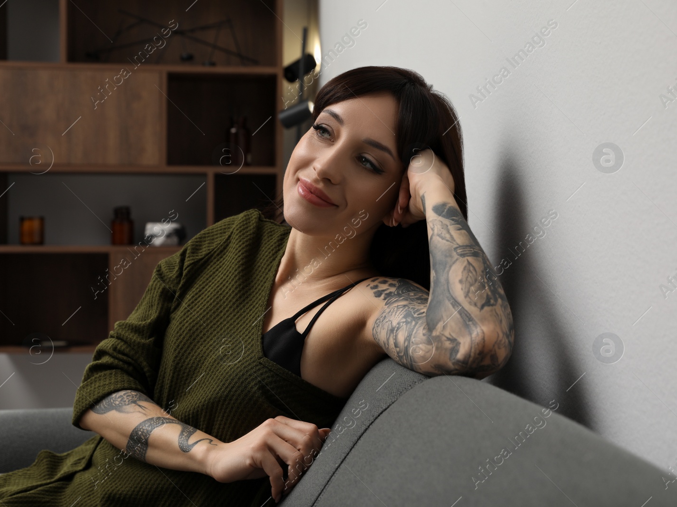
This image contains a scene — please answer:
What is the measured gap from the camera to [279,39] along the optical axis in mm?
2909

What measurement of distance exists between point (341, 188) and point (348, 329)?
23cm

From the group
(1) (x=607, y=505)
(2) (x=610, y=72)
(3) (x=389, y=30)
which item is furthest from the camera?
(3) (x=389, y=30)

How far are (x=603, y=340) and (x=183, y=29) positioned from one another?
3.04 meters

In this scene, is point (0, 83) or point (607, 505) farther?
point (0, 83)

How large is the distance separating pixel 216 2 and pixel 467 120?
2422mm

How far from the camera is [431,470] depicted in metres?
0.52

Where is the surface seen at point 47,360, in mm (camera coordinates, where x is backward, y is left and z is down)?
(-3098, 1560, 576)

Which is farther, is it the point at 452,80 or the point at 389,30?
the point at 389,30

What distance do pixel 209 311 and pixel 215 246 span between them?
6.8 inches

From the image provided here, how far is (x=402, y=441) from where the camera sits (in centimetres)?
60

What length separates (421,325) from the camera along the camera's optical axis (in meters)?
0.77

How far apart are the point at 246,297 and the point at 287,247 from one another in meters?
0.14

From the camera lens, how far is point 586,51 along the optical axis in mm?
675

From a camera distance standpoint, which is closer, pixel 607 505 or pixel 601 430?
pixel 607 505

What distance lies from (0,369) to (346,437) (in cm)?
298

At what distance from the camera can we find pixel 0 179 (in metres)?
2.87

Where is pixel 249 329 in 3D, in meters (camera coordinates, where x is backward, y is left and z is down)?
(-1.00, 0.15, 0.13)

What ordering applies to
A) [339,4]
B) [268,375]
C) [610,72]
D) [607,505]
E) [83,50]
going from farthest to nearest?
[83,50] > [339,4] > [268,375] > [610,72] > [607,505]

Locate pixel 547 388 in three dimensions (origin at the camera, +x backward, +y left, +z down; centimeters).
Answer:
(-80, -28, 18)

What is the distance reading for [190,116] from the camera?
3.11 m

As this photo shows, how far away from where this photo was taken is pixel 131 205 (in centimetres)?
312

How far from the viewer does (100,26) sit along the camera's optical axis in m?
3.08
